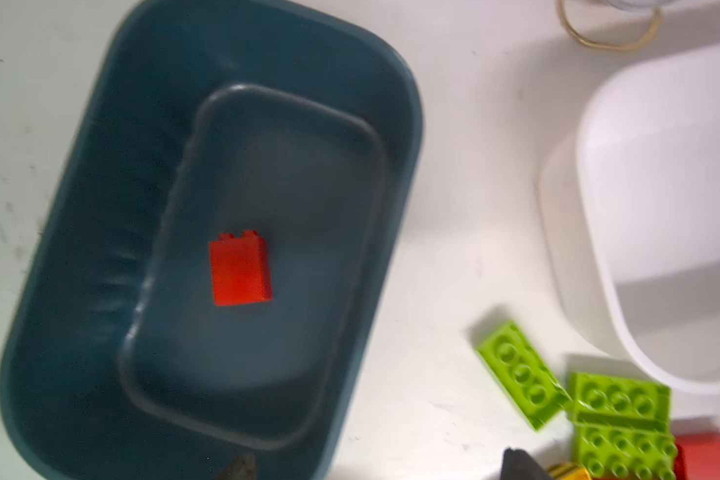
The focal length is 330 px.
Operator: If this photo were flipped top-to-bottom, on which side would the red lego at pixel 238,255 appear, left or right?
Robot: Left.
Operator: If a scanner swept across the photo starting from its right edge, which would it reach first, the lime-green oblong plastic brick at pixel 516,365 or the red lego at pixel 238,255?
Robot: The lime-green oblong plastic brick.
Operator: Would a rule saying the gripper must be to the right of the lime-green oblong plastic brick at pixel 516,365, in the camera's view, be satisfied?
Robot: No.
